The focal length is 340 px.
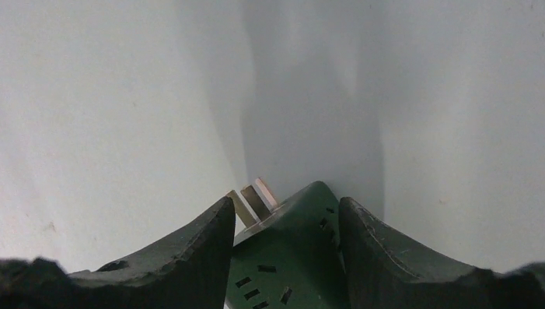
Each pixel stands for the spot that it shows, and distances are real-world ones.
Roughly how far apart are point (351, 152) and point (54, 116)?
0.211 meters

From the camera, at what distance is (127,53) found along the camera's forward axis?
0.205m

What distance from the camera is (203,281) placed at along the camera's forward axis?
93 millimetres

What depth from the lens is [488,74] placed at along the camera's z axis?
13.6 cm

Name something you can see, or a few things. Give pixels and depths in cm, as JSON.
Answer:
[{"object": "dark green cube plug", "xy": [289, 282], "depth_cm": 12.8}]

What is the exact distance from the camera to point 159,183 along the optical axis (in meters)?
0.219

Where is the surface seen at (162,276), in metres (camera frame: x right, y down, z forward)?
(-0.023, 0.025, 0.069)

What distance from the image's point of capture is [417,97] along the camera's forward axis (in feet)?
0.488

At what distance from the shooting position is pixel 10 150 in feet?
0.892

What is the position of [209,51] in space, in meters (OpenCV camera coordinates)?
(-0.034, -0.055, 0.184)

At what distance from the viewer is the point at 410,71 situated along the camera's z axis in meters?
0.147

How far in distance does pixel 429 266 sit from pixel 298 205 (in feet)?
0.233

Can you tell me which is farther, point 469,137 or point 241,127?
point 241,127

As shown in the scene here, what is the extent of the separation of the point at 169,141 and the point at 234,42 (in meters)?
0.073

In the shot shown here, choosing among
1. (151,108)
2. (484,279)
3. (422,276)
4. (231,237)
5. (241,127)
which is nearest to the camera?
(484,279)

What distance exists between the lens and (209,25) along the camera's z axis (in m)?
0.181

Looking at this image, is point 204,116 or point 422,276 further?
point 204,116

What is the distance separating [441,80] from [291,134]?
0.075 meters
